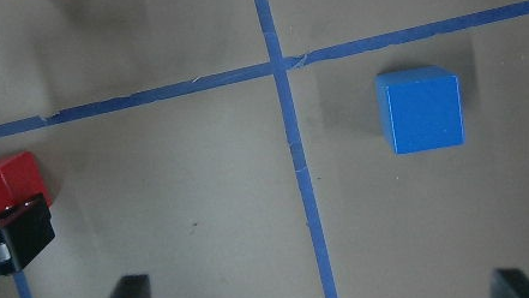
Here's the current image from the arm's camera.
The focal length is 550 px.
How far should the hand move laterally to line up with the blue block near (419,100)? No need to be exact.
Right: 8 cm
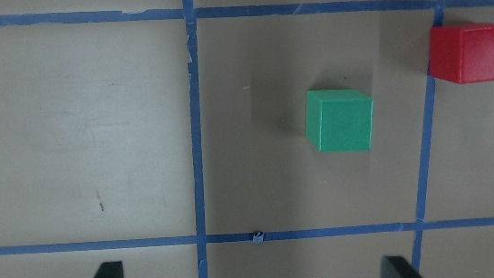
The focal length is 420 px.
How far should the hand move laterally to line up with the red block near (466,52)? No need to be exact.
Right: 21 cm
